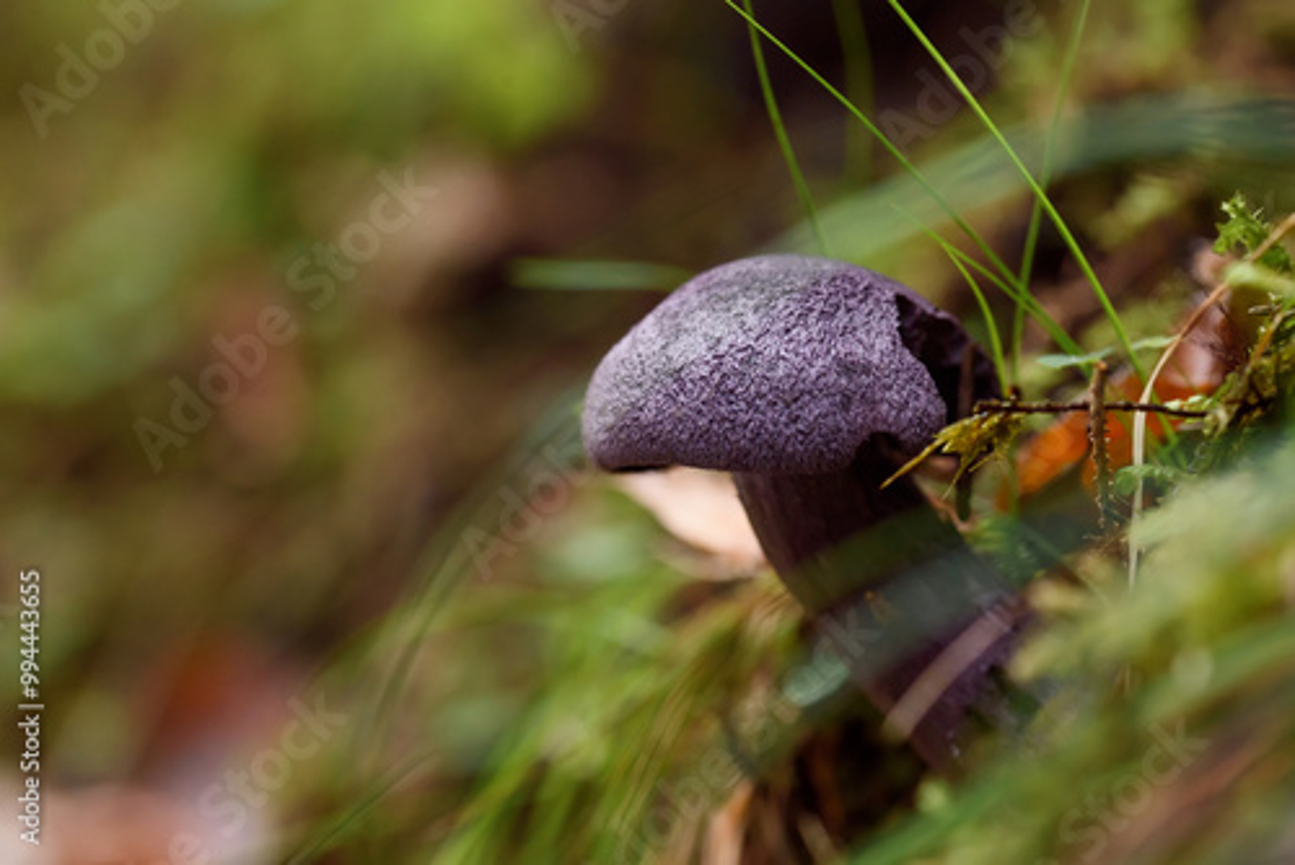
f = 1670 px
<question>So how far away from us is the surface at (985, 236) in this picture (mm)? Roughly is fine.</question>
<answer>Approximately 384 mm.</answer>
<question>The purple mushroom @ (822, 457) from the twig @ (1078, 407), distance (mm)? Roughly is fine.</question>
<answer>Approximately 35 mm.</answer>
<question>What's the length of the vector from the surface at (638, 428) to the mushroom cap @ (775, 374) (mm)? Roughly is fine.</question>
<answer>Approximately 22 mm.</answer>
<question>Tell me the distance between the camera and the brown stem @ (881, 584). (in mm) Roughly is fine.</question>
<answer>Approximately 265 mm.</answer>
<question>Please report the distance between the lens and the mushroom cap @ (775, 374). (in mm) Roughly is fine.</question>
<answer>Approximately 235 mm.</answer>
